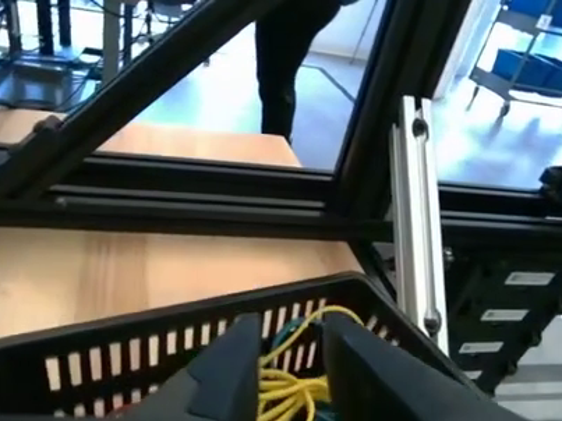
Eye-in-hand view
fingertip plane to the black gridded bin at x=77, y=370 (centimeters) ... 4.1
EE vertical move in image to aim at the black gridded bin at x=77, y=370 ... down
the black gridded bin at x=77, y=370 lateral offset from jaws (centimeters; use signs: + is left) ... +7.4
